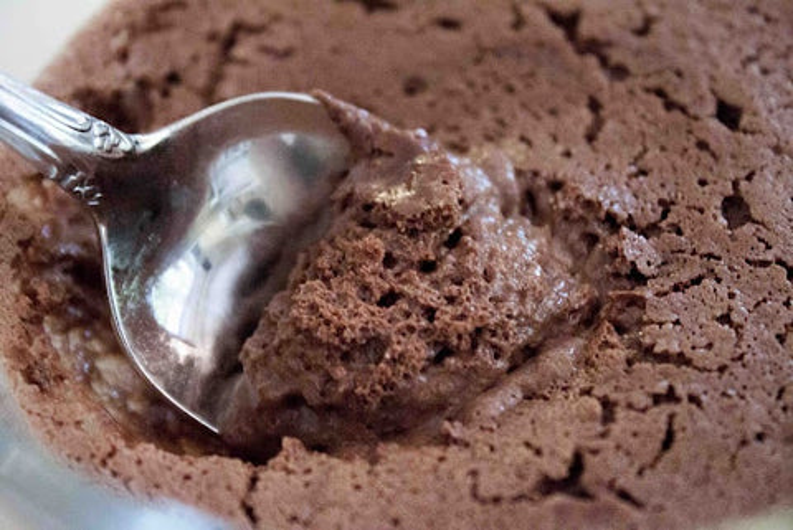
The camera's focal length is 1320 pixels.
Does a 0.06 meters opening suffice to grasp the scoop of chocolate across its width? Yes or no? Yes
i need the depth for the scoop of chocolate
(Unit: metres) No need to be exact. Around 0.17 meters
